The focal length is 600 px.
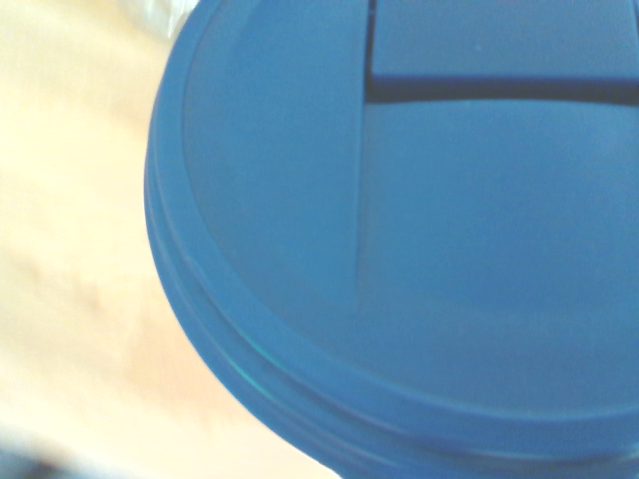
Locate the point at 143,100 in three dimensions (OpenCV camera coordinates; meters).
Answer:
(-0.118, -0.089, 0.403)

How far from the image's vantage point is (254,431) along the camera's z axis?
0.42m

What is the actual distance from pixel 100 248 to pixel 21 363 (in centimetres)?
8.8

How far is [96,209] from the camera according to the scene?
0.40m

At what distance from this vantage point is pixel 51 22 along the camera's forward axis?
0.40 m

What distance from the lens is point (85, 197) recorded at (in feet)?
1.30

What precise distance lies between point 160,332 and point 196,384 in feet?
0.14

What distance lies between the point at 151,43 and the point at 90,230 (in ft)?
0.43

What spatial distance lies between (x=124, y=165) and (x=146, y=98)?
0.05m

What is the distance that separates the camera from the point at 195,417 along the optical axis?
16.18 inches

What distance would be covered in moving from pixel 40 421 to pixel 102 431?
0.128 feet

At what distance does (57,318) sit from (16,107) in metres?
0.14

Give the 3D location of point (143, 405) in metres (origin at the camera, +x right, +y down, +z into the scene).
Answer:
(-0.118, 0.114, 0.405)

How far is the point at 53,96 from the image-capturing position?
39.5 cm

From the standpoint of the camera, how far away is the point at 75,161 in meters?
0.40

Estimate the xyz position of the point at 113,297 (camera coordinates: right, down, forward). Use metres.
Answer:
(-0.137, 0.042, 0.401)

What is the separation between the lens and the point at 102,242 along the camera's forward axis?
39.9cm

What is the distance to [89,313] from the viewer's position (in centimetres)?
39.9
